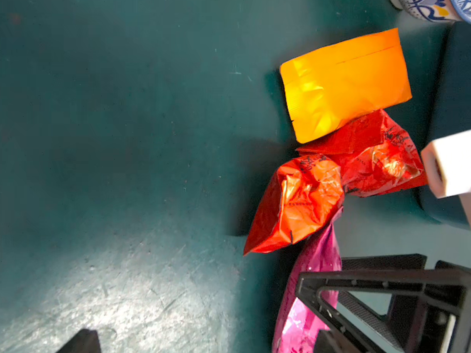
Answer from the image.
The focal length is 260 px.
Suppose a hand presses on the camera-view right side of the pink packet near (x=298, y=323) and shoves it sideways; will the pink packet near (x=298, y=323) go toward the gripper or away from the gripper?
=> toward the gripper
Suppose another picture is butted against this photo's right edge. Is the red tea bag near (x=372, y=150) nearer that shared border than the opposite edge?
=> yes
